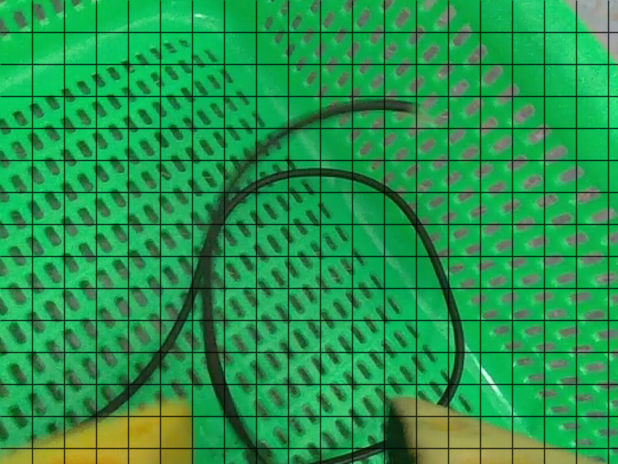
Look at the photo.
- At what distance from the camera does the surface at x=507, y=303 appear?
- Measured from the camera, the surface at x=507, y=303 is 18.9 centimeters away.
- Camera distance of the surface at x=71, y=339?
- Along the camera's viewing axis, the surface at x=71, y=339 is 17.4 centimeters out.
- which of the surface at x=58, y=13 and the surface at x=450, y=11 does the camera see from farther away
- Of the pair the surface at x=58, y=13 and the surface at x=450, y=11, the one farther out is the surface at x=58, y=13.
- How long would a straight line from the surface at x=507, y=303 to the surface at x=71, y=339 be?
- Measured point to point, the surface at x=507, y=303 and the surface at x=71, y=339 are 15.5 centimeters apart.
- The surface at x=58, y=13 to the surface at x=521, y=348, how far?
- From the surface at x=58, y=13 to the surface at x=521, y=348 it is 21.2 centimeters.
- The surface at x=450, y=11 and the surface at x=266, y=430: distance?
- Going straight from the surface at x=450, y=11 to the surface at x=266, y=430 covers 14.7 centimeters.
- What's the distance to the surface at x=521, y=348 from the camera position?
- Along the camera's viewing axis, the surface at x=521, y=348 is 19.4 centimeters out.
